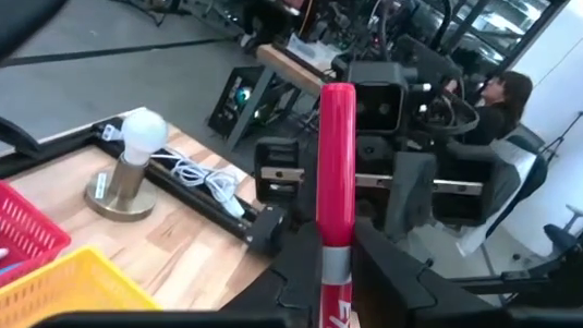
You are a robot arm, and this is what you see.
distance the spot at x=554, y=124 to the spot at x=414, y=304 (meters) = 4.5
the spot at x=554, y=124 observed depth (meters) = 3.6
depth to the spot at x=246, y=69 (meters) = 2.6
